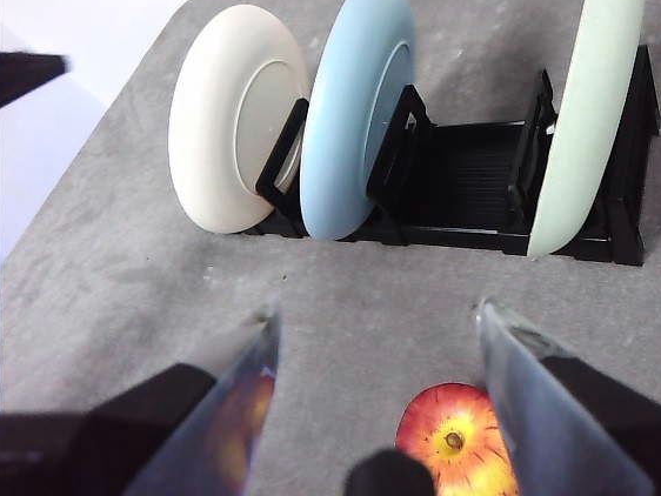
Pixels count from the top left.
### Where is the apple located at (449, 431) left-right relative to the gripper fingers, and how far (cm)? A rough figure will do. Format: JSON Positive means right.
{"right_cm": 4}

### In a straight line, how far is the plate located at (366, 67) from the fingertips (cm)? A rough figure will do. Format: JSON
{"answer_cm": 22}

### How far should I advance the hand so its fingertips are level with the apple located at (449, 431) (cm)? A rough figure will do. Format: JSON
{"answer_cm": 11}

